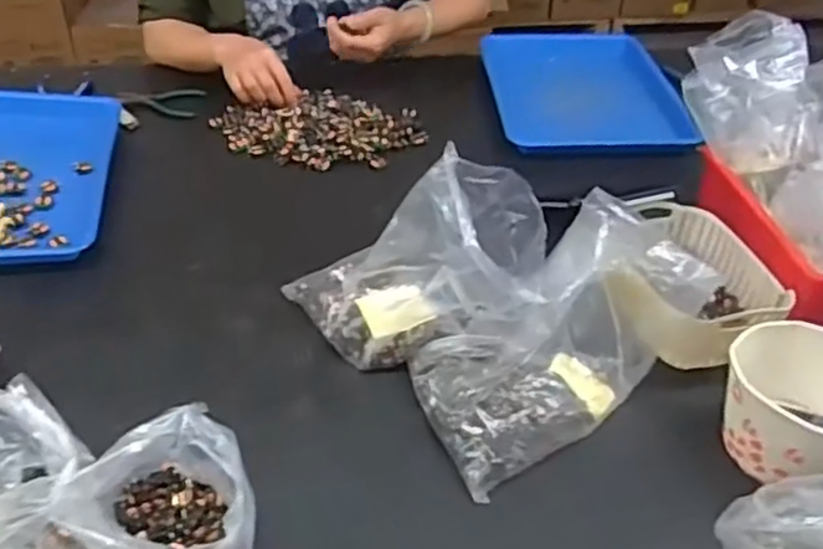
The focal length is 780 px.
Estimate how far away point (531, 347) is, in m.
0.58
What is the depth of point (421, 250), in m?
0.64
